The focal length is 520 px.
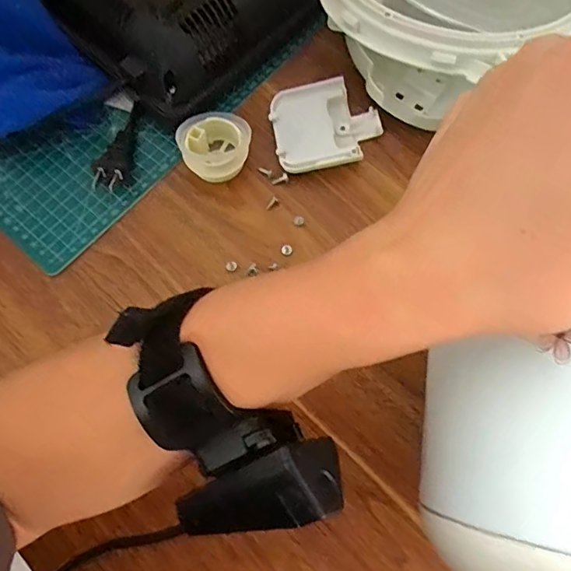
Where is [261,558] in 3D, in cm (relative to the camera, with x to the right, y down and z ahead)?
(-1.4, 15.9, 30.4)

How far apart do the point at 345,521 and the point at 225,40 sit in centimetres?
34.5

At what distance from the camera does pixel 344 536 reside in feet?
1.005

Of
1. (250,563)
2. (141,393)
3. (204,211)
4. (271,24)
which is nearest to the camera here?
(141,393)

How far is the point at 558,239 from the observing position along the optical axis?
14.1cm

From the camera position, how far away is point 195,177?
1.236 ft

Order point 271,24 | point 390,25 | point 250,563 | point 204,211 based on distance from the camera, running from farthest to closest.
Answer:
point 271,24, point 204,211, point 390,25, point 250,563

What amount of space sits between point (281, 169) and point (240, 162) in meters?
0.031

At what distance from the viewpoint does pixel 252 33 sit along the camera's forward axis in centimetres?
41.3

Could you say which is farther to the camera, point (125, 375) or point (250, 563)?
point (250, 563)

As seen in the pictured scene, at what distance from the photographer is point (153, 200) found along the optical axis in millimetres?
378

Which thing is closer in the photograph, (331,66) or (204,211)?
(204,211)

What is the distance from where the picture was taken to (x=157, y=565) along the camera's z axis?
29.6 centimetres

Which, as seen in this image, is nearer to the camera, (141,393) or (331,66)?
(141,393)

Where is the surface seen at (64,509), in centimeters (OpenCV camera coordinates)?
(-10.8, 10.9, 25.5)

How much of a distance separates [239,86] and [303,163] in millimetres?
91

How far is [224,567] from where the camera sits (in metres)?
0.301

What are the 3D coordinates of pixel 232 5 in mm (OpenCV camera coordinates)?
(-40, -210, 393)

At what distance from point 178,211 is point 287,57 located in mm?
167

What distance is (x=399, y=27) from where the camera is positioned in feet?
1.096

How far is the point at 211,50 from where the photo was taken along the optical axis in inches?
15.35

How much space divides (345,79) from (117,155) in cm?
18.0
